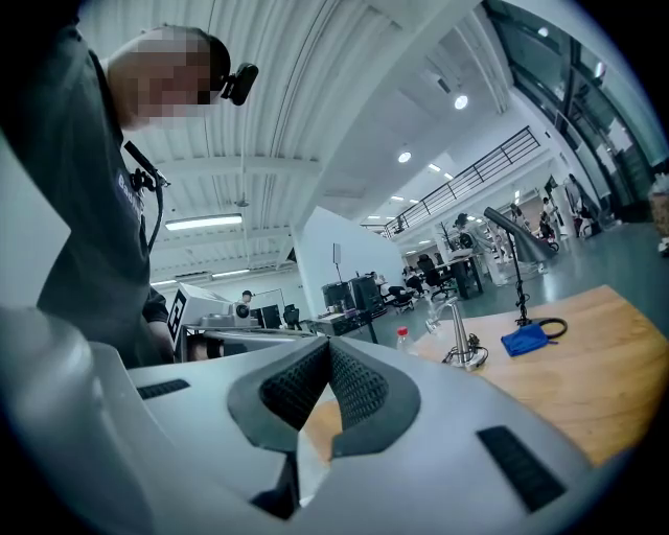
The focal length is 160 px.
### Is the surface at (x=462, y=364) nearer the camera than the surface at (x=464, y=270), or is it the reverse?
The surface at (x=462, y=364).

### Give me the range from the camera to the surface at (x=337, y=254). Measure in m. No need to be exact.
3.1 m.

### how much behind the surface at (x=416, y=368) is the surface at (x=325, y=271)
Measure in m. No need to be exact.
3.4 m.

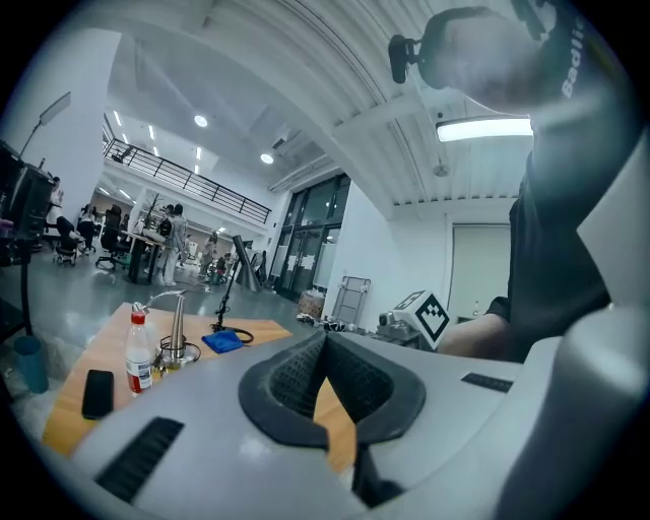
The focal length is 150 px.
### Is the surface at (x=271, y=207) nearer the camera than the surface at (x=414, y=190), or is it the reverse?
The surface at (x=414, y=190).

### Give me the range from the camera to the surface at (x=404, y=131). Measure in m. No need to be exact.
1.3 m.

